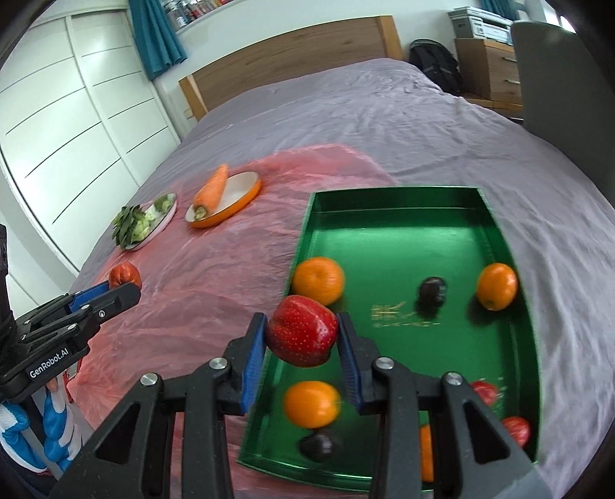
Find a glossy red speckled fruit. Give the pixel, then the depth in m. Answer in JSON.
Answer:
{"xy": [302, 335], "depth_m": 0.098}

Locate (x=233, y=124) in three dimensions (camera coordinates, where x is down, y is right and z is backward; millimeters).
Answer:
(-653, -331, -1001)

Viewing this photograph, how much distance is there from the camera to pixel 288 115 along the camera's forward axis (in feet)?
2.607

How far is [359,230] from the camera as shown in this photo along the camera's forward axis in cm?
27.3

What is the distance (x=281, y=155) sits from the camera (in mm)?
434

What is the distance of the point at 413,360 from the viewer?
0.160 metres

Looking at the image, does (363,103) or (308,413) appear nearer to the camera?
(308,413)

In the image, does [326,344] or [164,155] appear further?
[164,155]

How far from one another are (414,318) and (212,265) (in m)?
0.249

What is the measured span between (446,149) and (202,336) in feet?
1.602

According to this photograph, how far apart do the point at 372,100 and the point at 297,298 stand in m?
0.870

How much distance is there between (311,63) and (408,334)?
5.293ft

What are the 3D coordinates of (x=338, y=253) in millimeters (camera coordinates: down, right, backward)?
(-4, 42, -258)

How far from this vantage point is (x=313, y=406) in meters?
0.135

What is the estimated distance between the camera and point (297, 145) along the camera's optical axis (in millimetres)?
540

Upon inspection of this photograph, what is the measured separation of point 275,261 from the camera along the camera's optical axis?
27.6 centimetres

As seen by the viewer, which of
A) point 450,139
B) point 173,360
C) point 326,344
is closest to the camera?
point 326,344

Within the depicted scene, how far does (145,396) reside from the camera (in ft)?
0.170

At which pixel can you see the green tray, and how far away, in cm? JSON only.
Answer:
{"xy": [388, 238], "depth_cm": 25.2}
